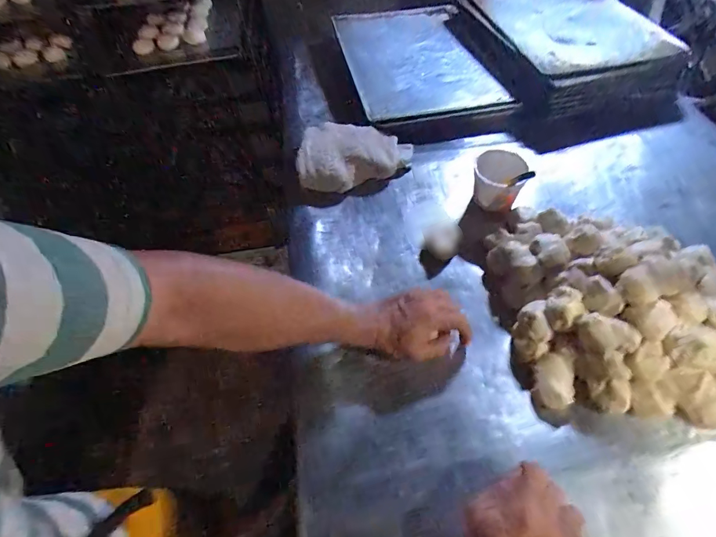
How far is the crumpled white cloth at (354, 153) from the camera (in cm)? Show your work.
Endpoints: (297, 153), (408, 166)
True size ≈ 21.4 cm
Apparent size = √((408 − 297)² + (166 − 153)²) = 112 px
Focal length ≈ 400 px
Depth = focal length × true size / apparent size = 400 × 21.4 / 112 = 76.4 cm
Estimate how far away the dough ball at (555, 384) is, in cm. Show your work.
Endpoints: (553, 352), (553, 410)
True size ≈ 7.3 cm
Apparent size = 410 − 352 = 58 px
Depth = focal length × true size / apparent size = 400 × 7.3 / 58 = 50.3 cm
